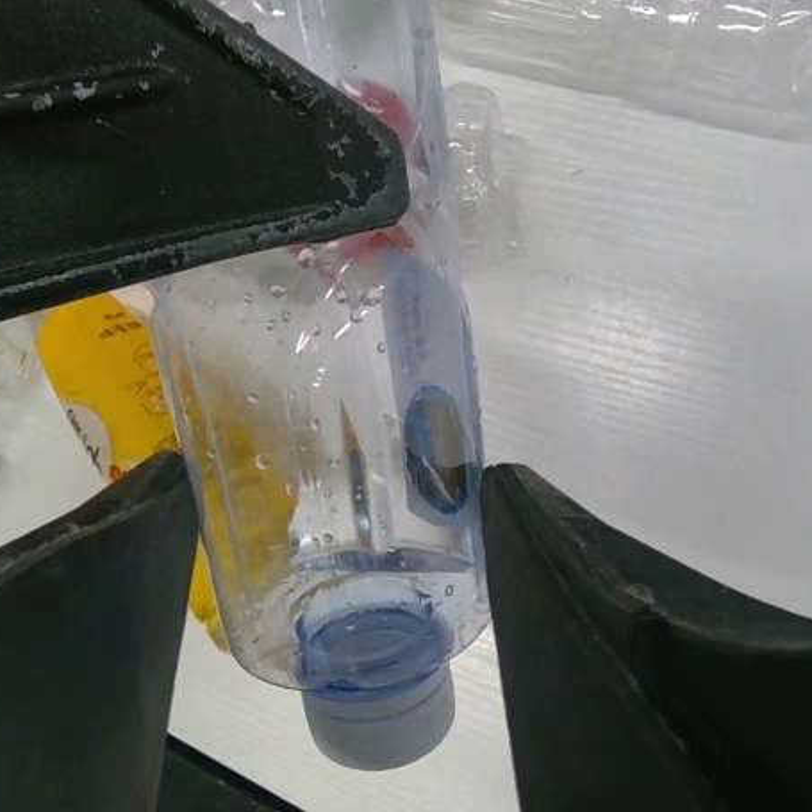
Operator: Can you tell me the distance from the gripper's fingers to the yellow bottle located at x=93, y=334?
(A) 51 cm
(B) 23 cm
(C) 245 cm
(D) 112 cm
Robot: (B)
